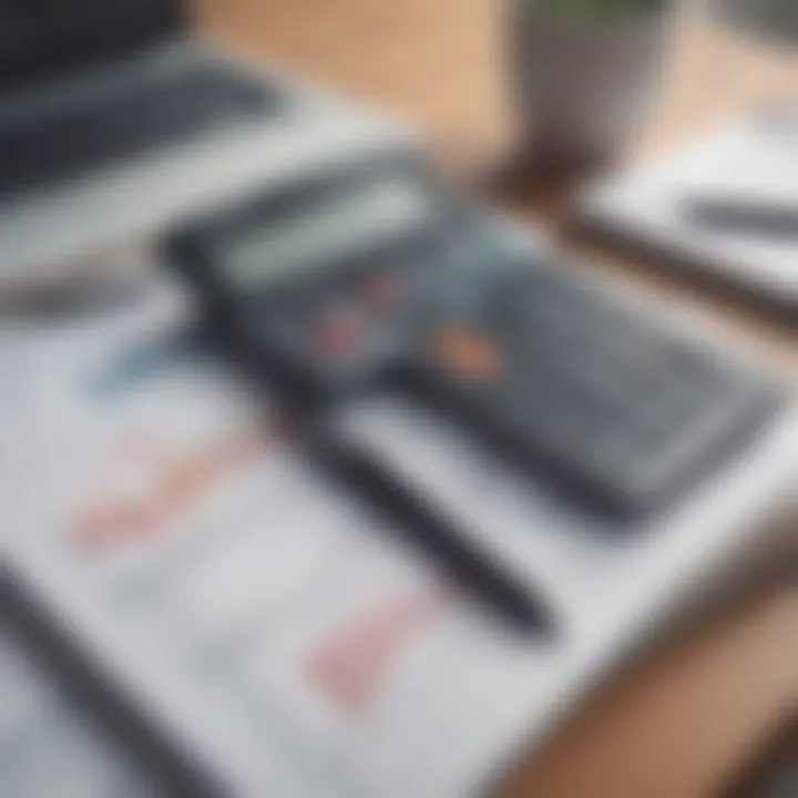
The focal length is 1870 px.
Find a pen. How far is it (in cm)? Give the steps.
Location: (439, 540)
Edge pixels: (317, 442), (552, 633)
Apparent span = sqrt((552 - 317)**2 + (633 - 442)**2) = 303 px
Real span ~ 7.1 cm
Distance = focal length * real span / apparent span = 1870 * 7.1 / 303 = 43.8 cm
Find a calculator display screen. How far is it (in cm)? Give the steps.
Location: (325, 233)
Edge pixels: (225, 268), (427, 197)
Apparent span = sqrt((427 - 225)**2 + (268 - 197)**2) = 214 px
Real span ~ 6.2 cm
Distance = focal length * real span / apparent span = 1870 * 6.2 / 214 = 54.2 cm
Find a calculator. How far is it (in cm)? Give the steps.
Location: (468, 334)
Edge pixels: (202, 223), (743, 444)
Apparent span = sqrt((743 - 202)**2 + (444 - 223)**2) = 584 px
Real span ~ 15.6 cm
Distance = focal length * real span / apparent span = 1870 * 15.6 / 584 = 50.0 cm
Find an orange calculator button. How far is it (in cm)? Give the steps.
Location: (467, 354)
Edge pixels: (436, 336), (498, 371)
Apparent span = sqrt((498 - 436)**2 + (371 - 336)**2) = 71 px
Real span ~ 1.9 cm
Distance = focal length * real span / apparent span = 1870 * 1.9 / 71 = 50.0 cm
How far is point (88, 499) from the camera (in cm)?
45.3
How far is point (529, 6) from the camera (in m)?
0.58
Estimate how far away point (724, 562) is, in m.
0.44
